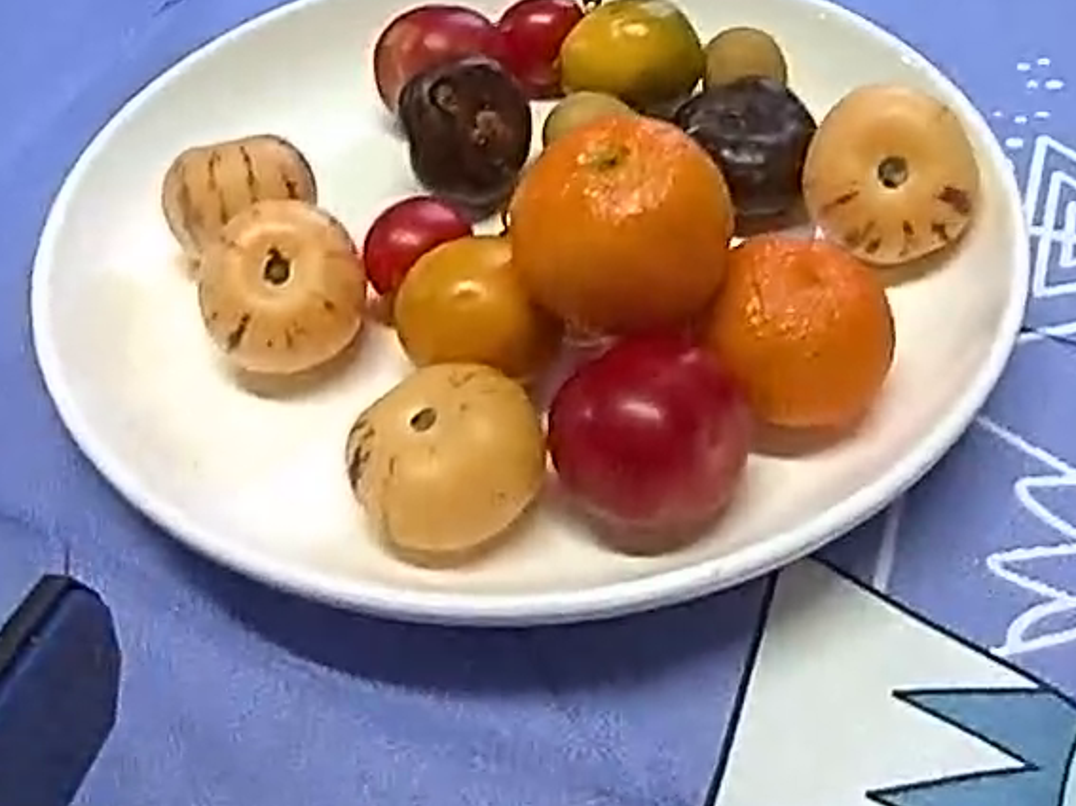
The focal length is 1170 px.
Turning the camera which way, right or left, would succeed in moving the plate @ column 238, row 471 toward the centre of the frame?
left
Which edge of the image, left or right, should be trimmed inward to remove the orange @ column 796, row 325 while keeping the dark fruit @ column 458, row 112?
right
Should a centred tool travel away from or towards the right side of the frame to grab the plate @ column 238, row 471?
away from
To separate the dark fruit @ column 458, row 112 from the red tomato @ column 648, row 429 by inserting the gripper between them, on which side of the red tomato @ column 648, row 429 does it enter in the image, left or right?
left
